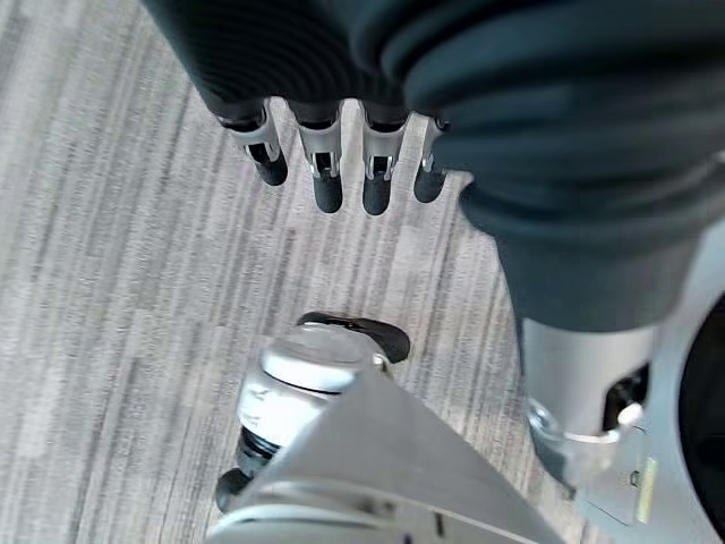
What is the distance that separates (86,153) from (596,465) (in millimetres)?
685

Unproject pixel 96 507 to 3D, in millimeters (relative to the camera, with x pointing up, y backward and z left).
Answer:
(-314, -512, 399)

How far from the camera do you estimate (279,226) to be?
21.48 inches

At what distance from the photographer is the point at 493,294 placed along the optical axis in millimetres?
586

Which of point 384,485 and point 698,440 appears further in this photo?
point 698,440

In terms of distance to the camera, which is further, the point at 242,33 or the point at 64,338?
the point at 64,338

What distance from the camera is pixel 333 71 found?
0.256ft

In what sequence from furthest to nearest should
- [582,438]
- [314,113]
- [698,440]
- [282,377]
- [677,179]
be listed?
[698,440], [282,377], [314,113], [582,438], [677,179]

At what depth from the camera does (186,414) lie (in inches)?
20.75

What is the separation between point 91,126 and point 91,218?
136 millimetres

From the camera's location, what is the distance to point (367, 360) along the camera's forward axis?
26.3cm

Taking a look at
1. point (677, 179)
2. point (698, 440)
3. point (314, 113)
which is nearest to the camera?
point (677, 179)

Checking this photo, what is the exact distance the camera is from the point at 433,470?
15.0 cm

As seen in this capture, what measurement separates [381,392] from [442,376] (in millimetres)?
374

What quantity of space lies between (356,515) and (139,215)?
0.557m

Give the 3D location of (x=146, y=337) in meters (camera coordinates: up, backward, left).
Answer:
(-0.067, -0.524, 0.331)

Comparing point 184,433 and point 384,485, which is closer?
point 384,485

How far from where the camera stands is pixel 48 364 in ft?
1.678

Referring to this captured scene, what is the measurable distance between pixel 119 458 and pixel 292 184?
0.480 meters

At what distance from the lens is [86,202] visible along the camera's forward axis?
0.518 meters

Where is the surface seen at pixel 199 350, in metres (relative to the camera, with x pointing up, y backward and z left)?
(-0.089, -0.530, 0.256)

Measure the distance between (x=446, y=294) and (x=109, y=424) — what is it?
0.543 metres

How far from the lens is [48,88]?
0.514 metres
